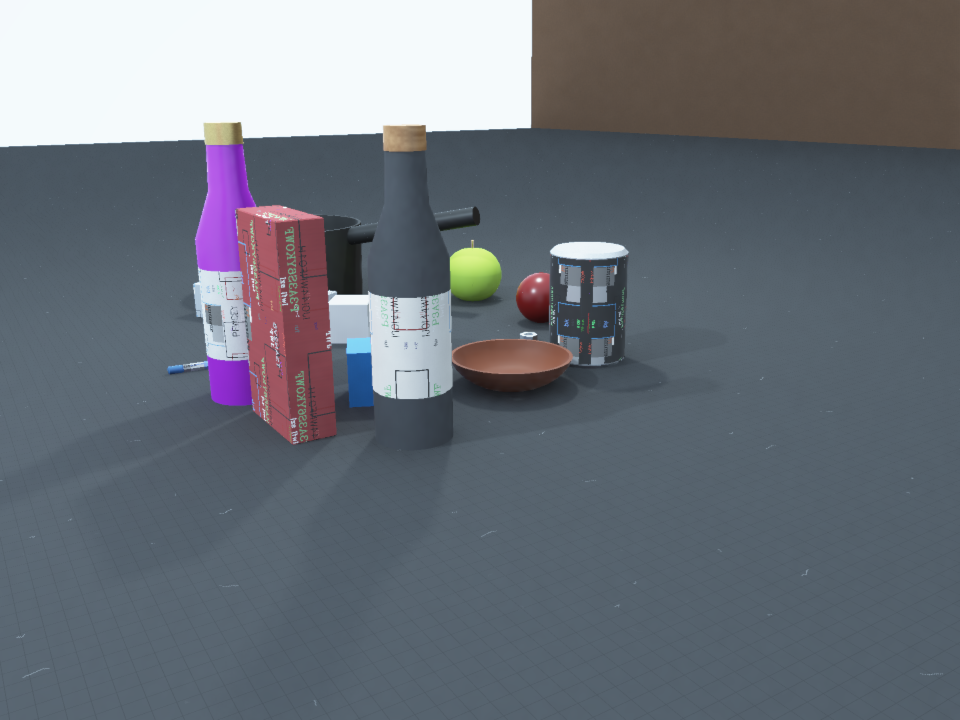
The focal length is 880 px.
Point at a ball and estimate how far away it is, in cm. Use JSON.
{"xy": [534, 297], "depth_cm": 97.4}
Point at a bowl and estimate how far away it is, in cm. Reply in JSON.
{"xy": [511, 362], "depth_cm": 83.3}
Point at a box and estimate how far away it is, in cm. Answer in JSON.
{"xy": [287, 320], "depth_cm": 63.7}
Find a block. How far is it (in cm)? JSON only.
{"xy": [349, 318], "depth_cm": 92.0}
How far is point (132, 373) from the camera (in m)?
0.838
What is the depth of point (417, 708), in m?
0.380
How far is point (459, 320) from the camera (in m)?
1.021
